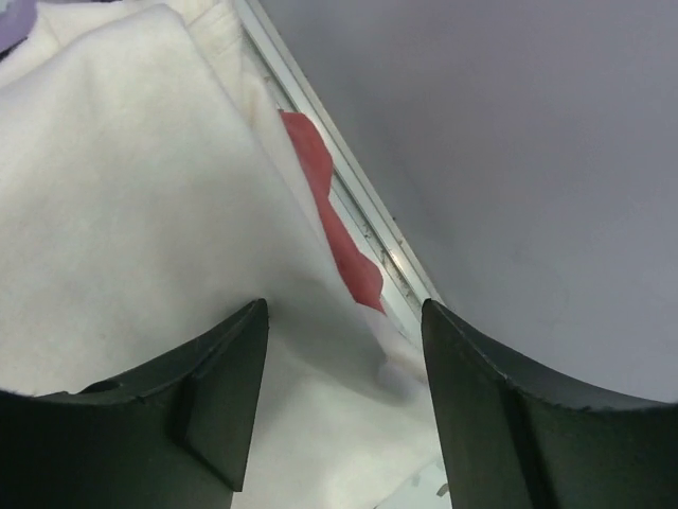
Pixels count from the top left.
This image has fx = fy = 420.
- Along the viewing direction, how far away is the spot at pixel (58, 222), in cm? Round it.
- Around 13 cm
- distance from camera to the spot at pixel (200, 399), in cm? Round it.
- Around 8 cm
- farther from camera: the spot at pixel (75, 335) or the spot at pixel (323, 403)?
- The spot at pixel (323, 403)
